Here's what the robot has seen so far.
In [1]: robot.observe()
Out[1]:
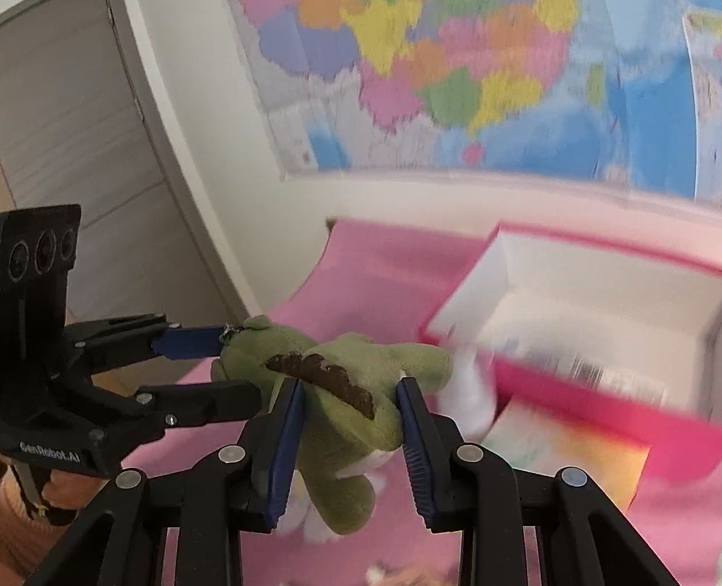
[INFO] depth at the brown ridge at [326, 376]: 119 mm
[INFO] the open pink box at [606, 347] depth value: 296 mm
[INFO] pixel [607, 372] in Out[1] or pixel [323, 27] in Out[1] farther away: pixel [323, 27] in Out[1]
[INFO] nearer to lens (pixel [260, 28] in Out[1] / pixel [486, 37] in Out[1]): pixel [486, 37] in Out[1]
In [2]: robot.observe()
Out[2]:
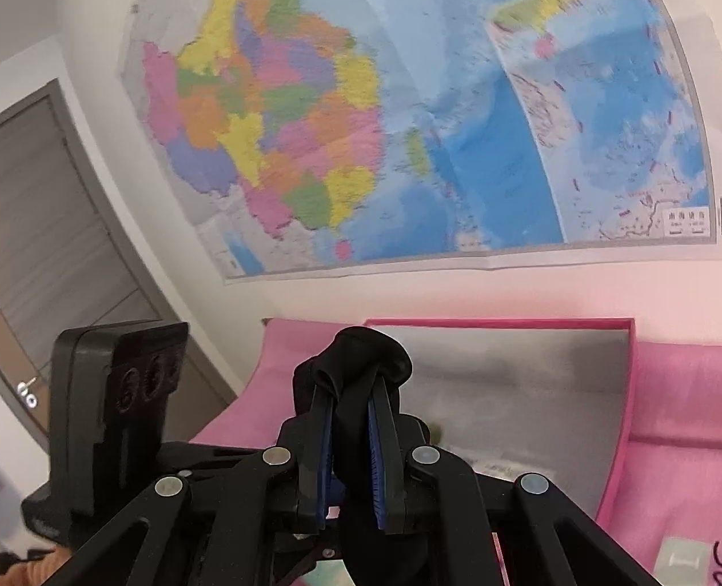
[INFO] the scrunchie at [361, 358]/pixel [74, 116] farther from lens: pixel [74, 116]
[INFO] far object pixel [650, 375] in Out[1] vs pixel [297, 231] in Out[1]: pixel [297, 231] in Out[1]
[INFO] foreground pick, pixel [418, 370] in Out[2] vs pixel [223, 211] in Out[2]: pixel [418, 370] in Out[2]
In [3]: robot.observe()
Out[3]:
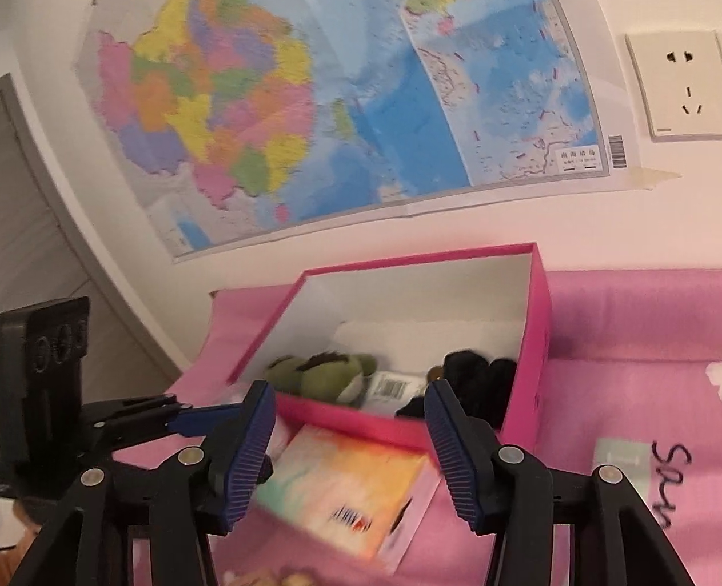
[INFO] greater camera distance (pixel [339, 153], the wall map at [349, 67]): pixel [339, 153]
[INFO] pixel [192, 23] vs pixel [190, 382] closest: pixel [192, 23]
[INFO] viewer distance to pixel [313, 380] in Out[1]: 122 mm
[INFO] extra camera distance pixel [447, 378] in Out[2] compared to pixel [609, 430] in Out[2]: 161 mm
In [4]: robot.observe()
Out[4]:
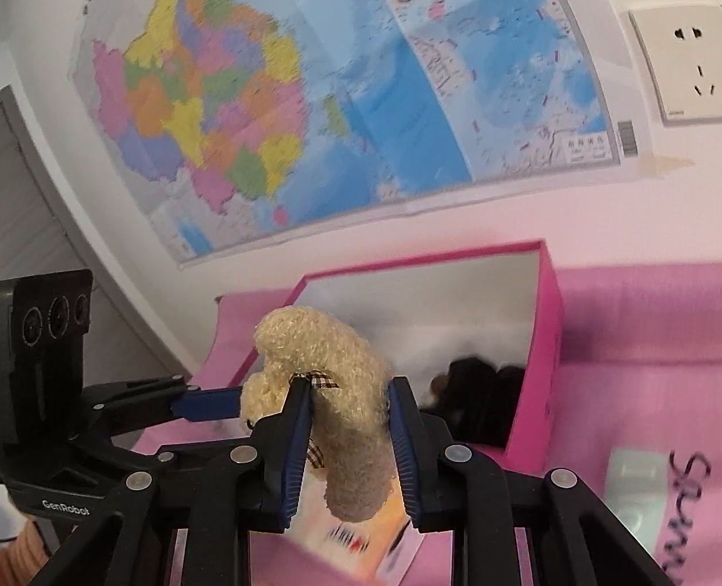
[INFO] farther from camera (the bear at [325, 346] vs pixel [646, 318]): pixel [646, 318]
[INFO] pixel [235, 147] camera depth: 418 mm
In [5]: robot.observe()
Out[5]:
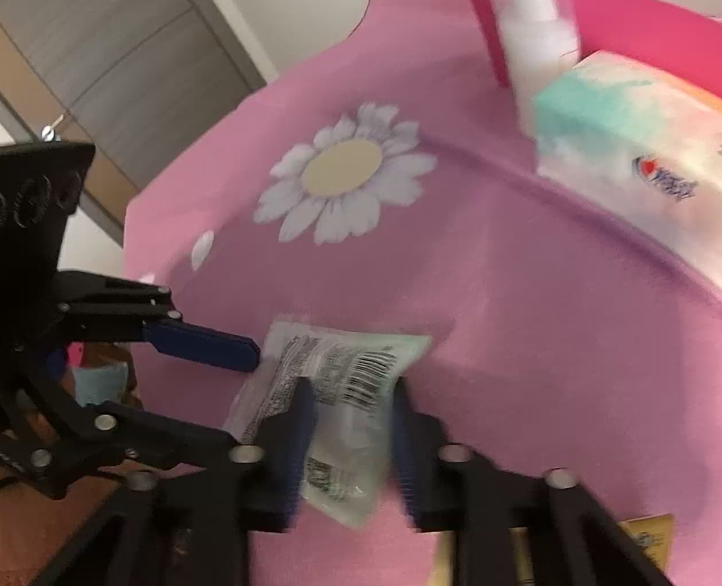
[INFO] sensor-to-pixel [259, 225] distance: 232 mm
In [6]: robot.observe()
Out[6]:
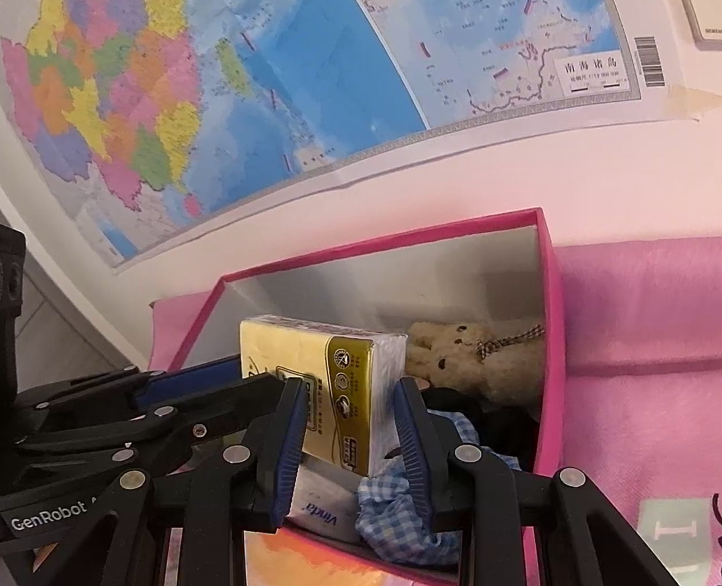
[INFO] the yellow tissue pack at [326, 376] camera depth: 123 mm
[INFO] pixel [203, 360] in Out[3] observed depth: 615 mm
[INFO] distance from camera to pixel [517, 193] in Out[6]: 203 mm
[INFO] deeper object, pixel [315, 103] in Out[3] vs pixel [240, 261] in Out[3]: pixel [240, 261] in Out[3]
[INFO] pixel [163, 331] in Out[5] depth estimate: 151 mm
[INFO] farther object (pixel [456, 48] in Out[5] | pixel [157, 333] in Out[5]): pixel [456, 48] in Out[5]
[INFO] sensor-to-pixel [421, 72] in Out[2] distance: 237 mm
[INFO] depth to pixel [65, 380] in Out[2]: 82 mm
